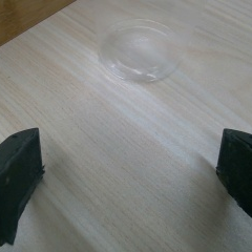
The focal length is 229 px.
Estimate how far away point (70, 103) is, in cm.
12.1
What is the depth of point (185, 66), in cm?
13.4
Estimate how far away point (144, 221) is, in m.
0.093
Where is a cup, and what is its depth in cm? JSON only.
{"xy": [142, 49], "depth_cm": 14.0}
